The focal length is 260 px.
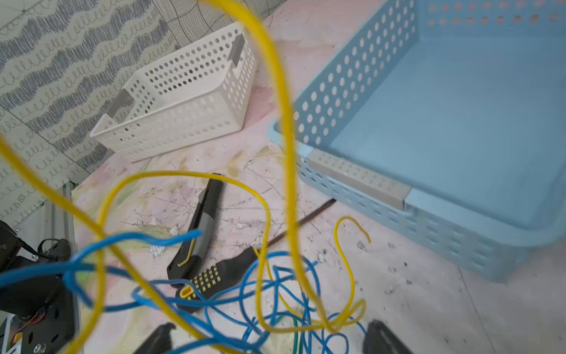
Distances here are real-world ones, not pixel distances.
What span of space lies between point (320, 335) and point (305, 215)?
11.0cm

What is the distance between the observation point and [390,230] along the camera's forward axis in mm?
238

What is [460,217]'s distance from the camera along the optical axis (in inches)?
5.62

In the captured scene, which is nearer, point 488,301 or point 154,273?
point 488,301

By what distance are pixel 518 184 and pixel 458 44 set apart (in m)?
0.21

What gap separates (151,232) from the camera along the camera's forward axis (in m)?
0.36

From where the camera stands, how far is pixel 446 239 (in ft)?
0.60

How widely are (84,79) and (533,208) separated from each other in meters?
0.72

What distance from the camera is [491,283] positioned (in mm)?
190

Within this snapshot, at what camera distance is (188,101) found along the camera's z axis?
37.9 centimetres

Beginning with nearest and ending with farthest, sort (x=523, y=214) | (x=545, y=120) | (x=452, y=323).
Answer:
(x=452, y=323) < (x=523, y=214) < (x=545, y=120)

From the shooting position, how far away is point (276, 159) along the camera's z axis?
1.153 ft

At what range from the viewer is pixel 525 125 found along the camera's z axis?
0.25 meters

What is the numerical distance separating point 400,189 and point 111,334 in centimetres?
33.6

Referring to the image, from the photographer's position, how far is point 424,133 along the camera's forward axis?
0.28 metres

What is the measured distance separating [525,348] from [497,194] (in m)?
0.11

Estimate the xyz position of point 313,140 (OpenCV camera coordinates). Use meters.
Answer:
(0.034, -0.039, 0.302)

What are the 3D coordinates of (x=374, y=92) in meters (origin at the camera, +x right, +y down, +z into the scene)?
(0.118, -0.102, 0.351)

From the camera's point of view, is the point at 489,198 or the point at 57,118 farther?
the point at 57,118

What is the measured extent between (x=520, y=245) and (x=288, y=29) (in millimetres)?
579

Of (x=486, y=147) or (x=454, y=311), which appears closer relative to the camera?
(x=454, y=311)

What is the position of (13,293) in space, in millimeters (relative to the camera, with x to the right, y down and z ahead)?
(-351, 141, 305)

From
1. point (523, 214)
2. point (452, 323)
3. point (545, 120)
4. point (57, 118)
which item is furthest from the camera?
point (57, 118)
